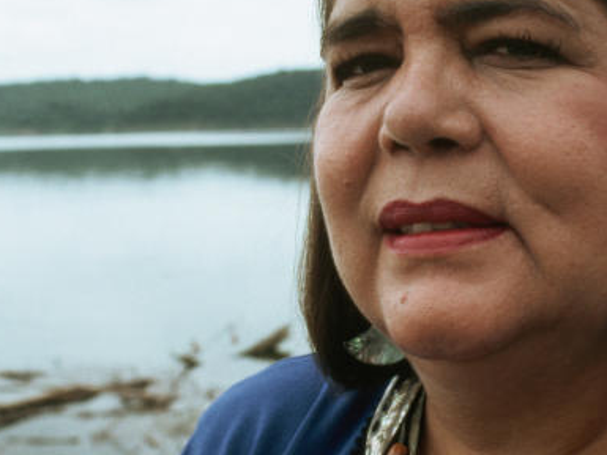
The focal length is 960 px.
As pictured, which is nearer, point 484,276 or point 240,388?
point 484,276

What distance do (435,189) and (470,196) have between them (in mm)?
58

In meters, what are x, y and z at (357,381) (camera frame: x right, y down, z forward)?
(0.12, 0.33, 2.05)

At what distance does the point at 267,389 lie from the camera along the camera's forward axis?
2.10 meters

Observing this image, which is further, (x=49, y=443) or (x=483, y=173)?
(x=49, y=443)

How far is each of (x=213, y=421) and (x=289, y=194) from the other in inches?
1720

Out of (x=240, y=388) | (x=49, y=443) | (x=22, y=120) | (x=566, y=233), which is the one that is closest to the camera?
(x=566, y=233)

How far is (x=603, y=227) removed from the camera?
146 cm

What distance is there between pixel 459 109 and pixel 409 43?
0.17 meters

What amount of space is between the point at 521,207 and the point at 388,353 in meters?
0.66

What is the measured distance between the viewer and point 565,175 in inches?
56.1

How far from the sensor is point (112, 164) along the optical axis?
3160 inches

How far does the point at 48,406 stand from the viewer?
11.2 meters

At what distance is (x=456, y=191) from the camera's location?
57.9 inches

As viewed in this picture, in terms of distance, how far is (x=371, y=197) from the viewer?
161cm

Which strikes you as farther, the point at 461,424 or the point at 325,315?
the point at 325,315

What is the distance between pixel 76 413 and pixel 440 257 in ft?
32.8

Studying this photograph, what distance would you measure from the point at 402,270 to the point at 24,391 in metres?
11.5

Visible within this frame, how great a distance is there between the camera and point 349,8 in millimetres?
1677

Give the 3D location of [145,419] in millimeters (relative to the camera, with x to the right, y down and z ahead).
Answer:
(-1630, 2031, 10548)

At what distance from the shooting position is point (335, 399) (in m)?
2.06

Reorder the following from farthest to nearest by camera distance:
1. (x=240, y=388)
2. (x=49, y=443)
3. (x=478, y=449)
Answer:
(x=49, y=443), (x=240, y=388), (x=478, y=449)

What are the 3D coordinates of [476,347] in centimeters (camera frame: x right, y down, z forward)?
(27, 18, 146)
